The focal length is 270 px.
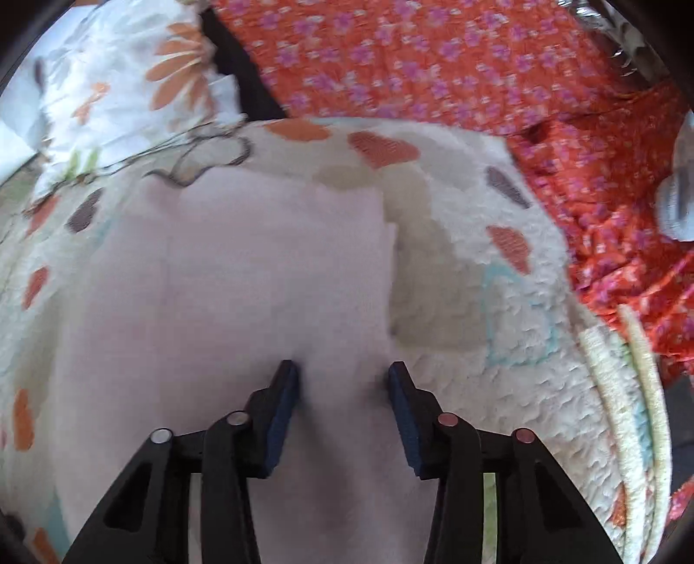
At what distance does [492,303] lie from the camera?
0.190 m

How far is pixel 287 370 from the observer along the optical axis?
10.2 cm

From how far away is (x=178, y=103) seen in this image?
23.1 centimetres

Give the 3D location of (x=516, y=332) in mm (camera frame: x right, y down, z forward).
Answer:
(139, 26, 179)

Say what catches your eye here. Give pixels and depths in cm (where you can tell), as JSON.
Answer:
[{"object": "grey crumpled cloth", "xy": [676, 204]}, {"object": "garment", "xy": [242, 277], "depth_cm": 13.5}]

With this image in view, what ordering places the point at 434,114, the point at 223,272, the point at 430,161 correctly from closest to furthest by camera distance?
the point at 223,272 → the point at 430,161 → the point at 434,114

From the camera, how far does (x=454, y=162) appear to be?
283mm

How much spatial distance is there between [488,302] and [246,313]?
175 mm

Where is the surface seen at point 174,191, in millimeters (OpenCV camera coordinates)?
(-146, -93, 184)

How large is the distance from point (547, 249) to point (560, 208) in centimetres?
9.6

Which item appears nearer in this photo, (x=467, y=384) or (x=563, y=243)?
(x=467, y=384)

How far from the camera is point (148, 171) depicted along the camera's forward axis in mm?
241

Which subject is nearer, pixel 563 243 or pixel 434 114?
pixel 563 243

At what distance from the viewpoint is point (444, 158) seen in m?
0.285

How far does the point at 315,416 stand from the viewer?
108mm

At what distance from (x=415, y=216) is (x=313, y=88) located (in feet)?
0.964

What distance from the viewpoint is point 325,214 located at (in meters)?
0.169

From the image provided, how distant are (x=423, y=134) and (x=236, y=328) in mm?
360
